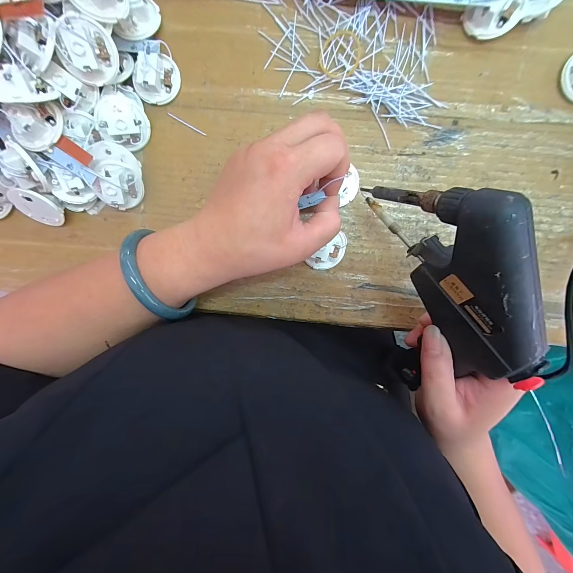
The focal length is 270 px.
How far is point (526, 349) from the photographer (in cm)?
14.6

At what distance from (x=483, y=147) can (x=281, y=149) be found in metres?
0.179

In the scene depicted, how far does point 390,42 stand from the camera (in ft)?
0.704

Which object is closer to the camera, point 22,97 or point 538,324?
point 538,324

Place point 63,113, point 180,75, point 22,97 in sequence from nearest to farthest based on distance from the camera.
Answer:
point 22,97 → point 63,113 → point 180,75

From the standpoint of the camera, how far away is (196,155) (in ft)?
0.774

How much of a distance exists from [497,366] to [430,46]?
9.47 inches

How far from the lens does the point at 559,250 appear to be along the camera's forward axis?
0.232 meters

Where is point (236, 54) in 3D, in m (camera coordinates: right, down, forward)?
(-0.041, -0.190, 0.223)

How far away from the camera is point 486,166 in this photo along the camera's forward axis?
0.225 meters

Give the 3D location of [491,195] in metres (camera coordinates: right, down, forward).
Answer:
(0.097, -0.043, 0.129)

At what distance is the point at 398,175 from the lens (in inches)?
9.04

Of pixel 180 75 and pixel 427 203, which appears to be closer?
pixel 427 203

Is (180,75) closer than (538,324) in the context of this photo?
No

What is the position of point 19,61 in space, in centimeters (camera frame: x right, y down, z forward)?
(-17.4, -14.7, 17.8)

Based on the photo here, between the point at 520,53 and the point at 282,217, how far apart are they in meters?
0.236

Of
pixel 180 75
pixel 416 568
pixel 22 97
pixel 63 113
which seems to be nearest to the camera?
pixel 416 568

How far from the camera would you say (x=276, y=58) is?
0.724 ft

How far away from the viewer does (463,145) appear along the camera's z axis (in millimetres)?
223

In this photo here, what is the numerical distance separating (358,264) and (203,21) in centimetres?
23.5

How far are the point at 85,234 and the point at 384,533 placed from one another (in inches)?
12.16

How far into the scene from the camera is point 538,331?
5.54 inches

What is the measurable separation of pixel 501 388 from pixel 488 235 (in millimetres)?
113
